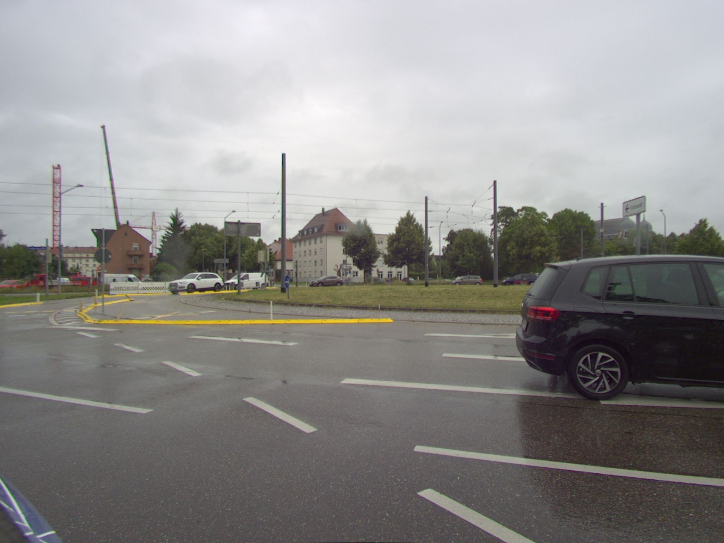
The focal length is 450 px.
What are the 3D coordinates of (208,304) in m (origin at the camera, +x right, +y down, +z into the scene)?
(-6.39, 1.35, 18.97)

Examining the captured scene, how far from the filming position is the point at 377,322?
470 inches

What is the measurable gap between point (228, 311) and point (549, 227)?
70573 mm

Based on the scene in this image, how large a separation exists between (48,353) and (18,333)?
445 cm

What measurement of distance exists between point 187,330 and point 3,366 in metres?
4.25

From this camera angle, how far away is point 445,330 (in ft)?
34.1

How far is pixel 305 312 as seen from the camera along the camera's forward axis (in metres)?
14.3

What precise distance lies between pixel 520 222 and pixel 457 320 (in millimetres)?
66495

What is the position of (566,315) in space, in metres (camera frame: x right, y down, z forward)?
(2.24, 0.46, 4.91)

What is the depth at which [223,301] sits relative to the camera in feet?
68.7

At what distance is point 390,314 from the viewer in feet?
42.1

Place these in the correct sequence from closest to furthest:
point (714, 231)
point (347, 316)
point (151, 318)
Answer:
point (347, 316)
point (151, 318)
point (714, 231)

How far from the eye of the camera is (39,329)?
12.4m

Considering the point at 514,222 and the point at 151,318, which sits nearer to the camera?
the point at 151,318

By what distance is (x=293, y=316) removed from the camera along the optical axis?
45.5 ft

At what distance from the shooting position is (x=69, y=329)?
12015 millimetres

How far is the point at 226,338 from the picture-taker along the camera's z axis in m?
9.50

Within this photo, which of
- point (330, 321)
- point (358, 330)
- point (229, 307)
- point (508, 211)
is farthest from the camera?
point (508, 211)

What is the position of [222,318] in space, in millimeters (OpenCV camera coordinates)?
(-4191, 1380, 13647)

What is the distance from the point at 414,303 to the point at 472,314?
9.15ft

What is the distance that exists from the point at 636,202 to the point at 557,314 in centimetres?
1037

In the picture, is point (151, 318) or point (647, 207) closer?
point (647, 207)

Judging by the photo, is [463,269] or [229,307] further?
[463,269]
